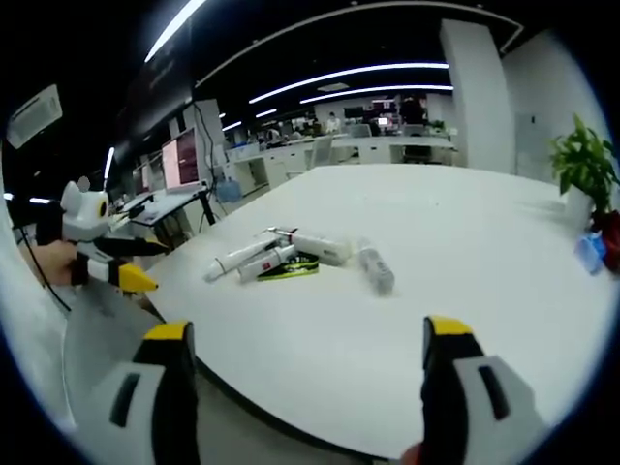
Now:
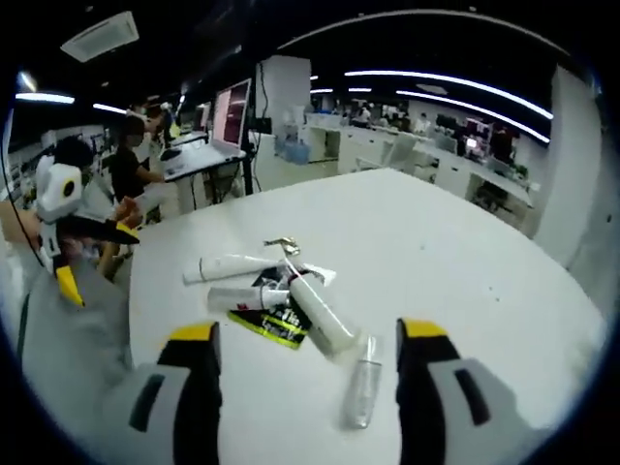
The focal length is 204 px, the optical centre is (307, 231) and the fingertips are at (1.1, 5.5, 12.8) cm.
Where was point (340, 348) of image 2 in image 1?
[344, 257]
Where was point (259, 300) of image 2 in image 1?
[276, 256]
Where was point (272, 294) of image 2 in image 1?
[284, 250]
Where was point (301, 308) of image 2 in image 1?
[305, 251]
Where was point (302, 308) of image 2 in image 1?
[306, 251]
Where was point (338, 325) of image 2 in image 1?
[334, 244]
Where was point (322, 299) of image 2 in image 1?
[315, 237]
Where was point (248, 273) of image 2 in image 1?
[256, 254]
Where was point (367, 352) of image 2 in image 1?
[362, 247]
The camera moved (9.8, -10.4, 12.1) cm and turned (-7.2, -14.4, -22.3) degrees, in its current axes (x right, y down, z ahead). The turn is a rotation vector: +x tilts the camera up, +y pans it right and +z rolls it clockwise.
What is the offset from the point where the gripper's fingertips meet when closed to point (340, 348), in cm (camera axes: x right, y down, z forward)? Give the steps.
In image 1: (344, 257)
Lens distortion: too large to triangulate
Depth ≈ 22.1 cm
Right of the camera ≈ 4.1 cm
Down from the camera ≈ 14.5 cm
Offset = (right, down, depth) - fingertips = (4.1, 14.5, 22.1) - (1.1, 5.5, 12.8) = (3.0, 9.0, 9.3) cm
Between the fingers? no
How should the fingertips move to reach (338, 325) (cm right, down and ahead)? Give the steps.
In image 1: (334, 244)
Lens distortion: too large to triangulate
Depth ≈ 22.9 cm
Right of the camera ≈ 3.8 cm
Down from the camera ≈ 11.5 cm
Offset = (right, down, depth) - fingertips = (3.8, 11.5, 22.9) - (1.1, 5.5, 12.8) = (2.7, 6.0, 10.1) cm
Between the fingers? no
